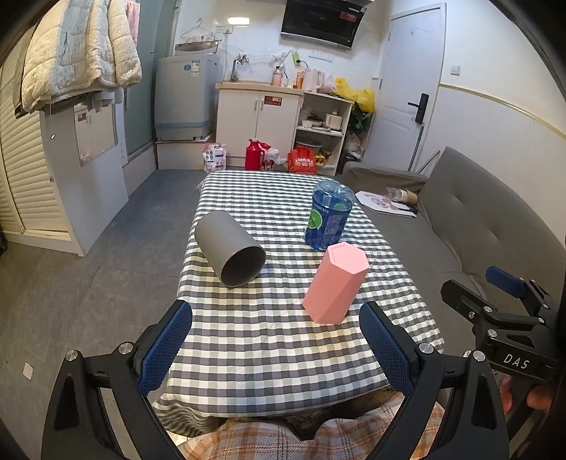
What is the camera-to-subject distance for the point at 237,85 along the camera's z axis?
1471 millimetres

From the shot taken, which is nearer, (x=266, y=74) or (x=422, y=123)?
(x=422, y=123)

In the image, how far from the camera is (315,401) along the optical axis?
7.49 inches

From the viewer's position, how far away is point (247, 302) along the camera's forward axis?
285 mm

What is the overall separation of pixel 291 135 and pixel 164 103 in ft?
3.895

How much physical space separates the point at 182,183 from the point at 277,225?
148.0cm

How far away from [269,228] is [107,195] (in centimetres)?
125.8

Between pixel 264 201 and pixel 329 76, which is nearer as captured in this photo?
pixel 264 201

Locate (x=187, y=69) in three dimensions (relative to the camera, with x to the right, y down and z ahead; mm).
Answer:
(-710, -1398, 1237)

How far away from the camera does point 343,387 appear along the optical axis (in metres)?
0.203

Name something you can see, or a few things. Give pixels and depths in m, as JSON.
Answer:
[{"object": "grey cup", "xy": [229, 248], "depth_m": 0.266}, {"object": "pink cup", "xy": [334, 285], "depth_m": 0.234}]

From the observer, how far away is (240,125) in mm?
1718

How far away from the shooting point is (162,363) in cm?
7.0

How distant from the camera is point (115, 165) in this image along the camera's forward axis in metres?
1.090

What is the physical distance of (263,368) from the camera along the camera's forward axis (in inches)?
8.50

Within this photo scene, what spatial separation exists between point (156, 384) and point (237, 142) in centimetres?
202.2

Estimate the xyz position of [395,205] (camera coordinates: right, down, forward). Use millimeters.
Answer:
(669, -202, 1066)

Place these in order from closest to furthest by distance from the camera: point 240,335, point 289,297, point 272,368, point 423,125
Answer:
point 272,368, point 240,335, point 289,297, point 423,125
